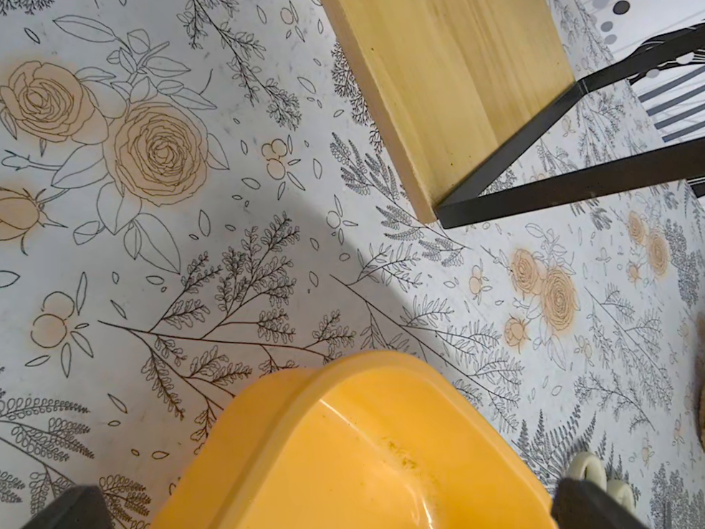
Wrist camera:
Left or right: where is the orange storage box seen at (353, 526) relative to the jaws?
right
How far forward, along the gripper's axis, is the orange storage box from the tips of the jaws?
approximately 0.073 m
